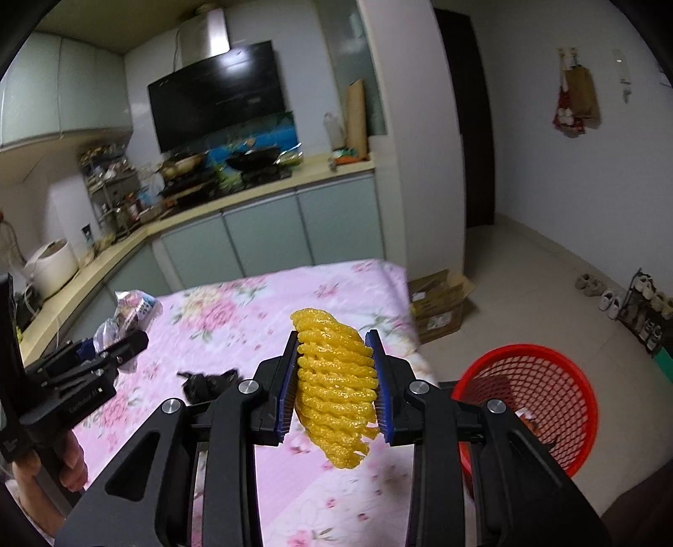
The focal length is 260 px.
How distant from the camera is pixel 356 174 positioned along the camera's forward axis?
1.155 m

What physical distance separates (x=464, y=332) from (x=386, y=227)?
2.151ft

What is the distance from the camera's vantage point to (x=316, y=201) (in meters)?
1.185

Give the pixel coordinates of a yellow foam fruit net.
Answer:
(334, 387)

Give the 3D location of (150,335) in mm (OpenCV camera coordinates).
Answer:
(-375, 121, 422)

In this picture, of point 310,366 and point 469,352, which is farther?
point 469,352

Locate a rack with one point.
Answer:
(639, 303)

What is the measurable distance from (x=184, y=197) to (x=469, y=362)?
167.4 cm

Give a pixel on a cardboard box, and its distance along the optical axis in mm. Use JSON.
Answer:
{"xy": [442, 299], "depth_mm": 1059}

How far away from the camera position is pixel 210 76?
1081 mm

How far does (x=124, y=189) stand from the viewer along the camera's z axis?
46.68 inches

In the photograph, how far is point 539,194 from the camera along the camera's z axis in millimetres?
1492

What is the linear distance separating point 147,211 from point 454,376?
1.829 m

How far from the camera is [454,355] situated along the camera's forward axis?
105.0cm

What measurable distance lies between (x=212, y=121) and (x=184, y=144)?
0.870 feet

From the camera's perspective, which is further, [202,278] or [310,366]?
[202,278]

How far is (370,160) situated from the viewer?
3.711 feet

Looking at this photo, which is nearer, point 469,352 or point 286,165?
point 469,352

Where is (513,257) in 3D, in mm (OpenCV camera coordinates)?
(1320, -138, 1573)

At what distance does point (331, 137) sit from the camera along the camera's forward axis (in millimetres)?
1467

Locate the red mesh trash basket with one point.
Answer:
[543,391]
